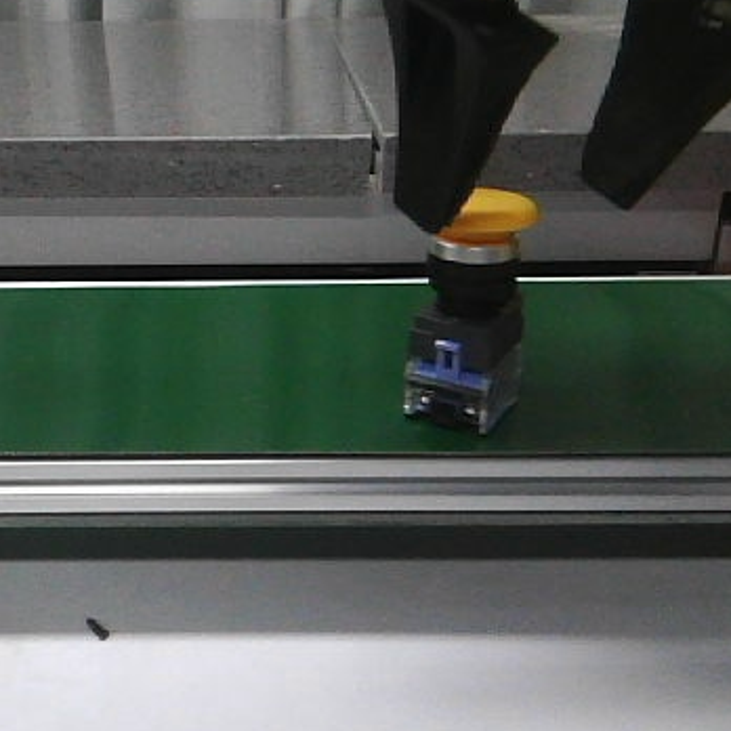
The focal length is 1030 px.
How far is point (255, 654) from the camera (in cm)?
35.0
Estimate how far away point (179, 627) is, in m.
0.36
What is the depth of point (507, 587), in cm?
38.2
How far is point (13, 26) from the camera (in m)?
1.32
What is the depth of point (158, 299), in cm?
46.2
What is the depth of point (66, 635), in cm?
36.1
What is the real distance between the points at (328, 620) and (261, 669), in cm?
3.5
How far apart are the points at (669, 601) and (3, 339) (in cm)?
27.4
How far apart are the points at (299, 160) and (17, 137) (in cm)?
17.6
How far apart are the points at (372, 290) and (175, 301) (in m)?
0.09
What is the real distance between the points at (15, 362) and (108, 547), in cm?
8.1
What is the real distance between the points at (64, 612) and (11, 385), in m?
0.09
